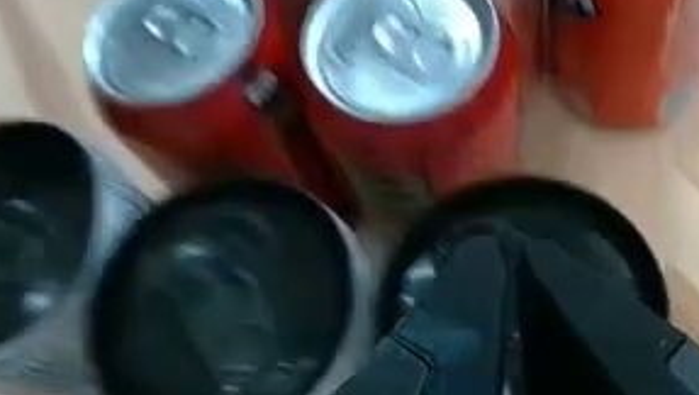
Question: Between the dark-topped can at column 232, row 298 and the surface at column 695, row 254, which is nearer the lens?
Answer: the dark-topped can at column 232, row 298

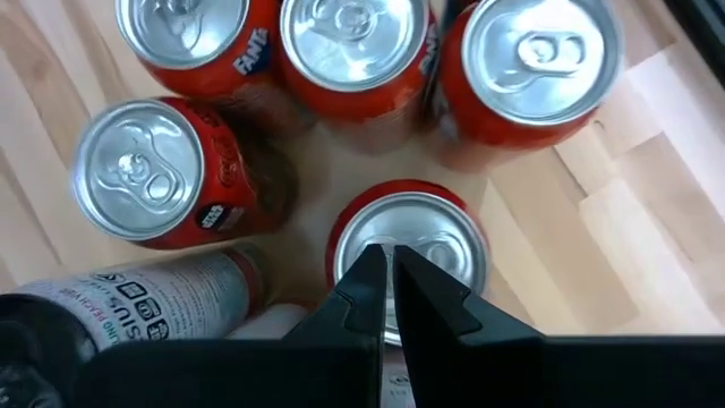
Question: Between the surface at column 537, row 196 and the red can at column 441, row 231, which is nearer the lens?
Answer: the red can at column 441, row 231

